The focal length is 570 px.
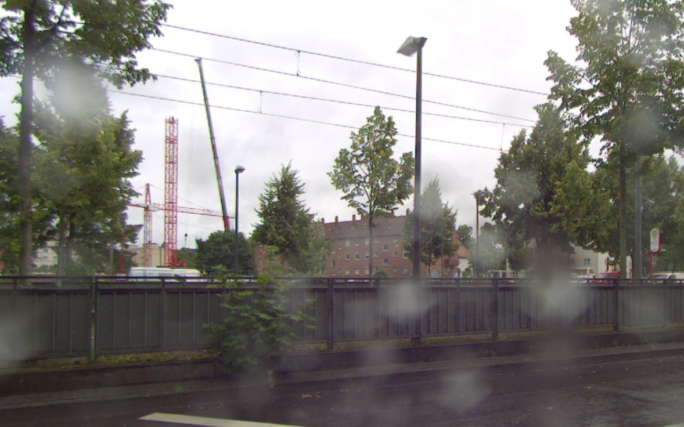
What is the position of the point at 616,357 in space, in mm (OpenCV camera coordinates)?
(4614, 2316, 9002)

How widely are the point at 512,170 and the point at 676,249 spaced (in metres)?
23.5

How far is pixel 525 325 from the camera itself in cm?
916

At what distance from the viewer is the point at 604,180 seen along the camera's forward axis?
44.4m

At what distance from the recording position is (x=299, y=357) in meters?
7.41

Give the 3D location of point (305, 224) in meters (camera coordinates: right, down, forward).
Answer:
(-2.01, 0.61, 32.71)

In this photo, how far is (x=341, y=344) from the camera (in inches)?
317

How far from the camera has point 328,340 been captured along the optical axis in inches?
304

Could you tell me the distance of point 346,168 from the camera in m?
22.1

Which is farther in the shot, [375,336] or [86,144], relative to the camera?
[86,144]

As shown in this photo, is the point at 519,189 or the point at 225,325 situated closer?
the point at 225,325

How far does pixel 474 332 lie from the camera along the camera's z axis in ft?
28.9

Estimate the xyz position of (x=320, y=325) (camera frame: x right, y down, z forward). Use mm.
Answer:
(-273, 1449, 7722)

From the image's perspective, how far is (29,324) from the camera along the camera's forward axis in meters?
6.46

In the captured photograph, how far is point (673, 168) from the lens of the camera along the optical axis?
42.8 meters

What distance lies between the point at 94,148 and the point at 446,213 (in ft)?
78.5

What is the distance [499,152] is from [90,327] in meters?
37.0

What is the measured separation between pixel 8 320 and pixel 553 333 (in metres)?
7.78

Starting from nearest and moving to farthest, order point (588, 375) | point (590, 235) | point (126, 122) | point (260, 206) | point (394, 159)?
point (588, 375) → point (394, 159) → point (126, 122) → point (260, 206) → point (590, 235)

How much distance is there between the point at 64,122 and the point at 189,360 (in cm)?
1383

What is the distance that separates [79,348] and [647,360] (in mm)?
8594

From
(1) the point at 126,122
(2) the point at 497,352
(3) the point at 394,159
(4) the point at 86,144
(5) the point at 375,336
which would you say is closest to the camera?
(5) the point at 375,336

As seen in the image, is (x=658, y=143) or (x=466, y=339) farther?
(x=658, y=143)
